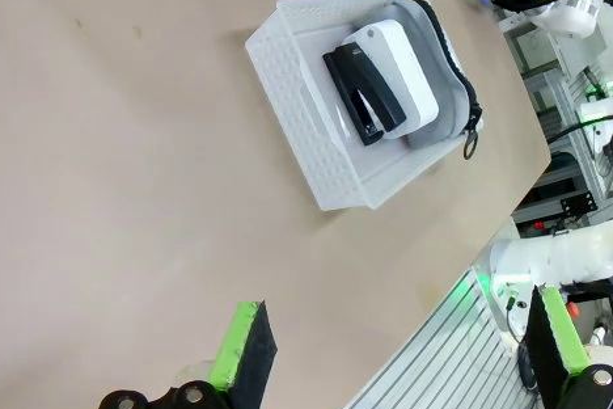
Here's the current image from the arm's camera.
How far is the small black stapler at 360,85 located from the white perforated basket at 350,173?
0.14 metres
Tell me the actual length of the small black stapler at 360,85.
0.11 metres
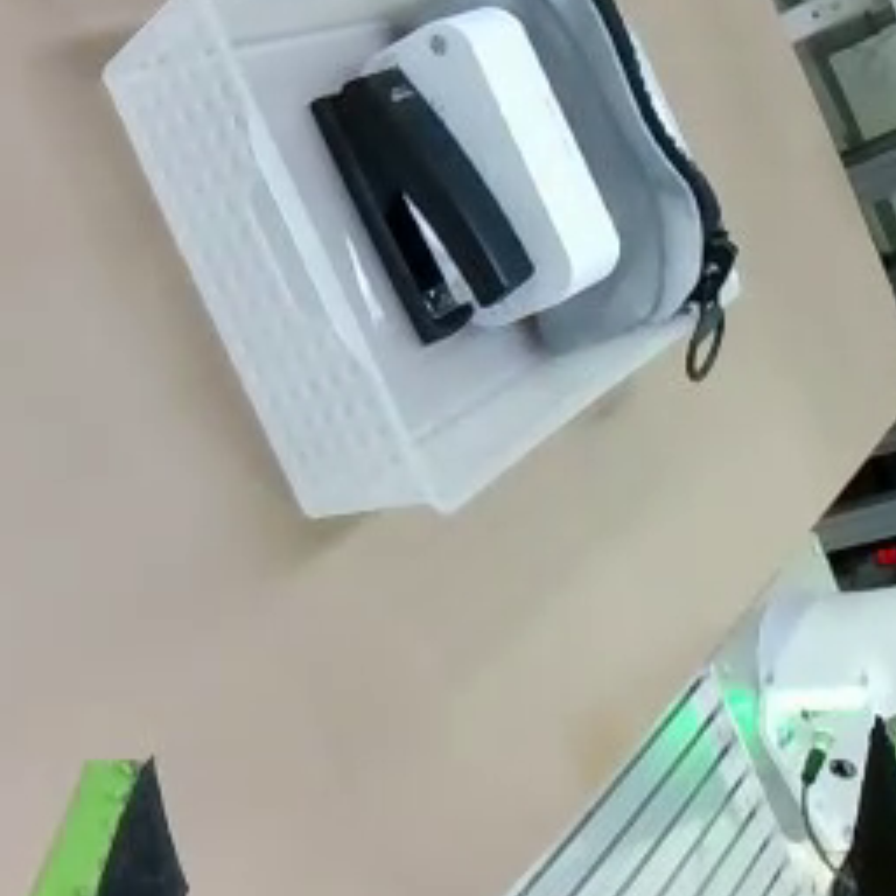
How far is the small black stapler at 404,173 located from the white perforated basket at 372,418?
0.14 metres
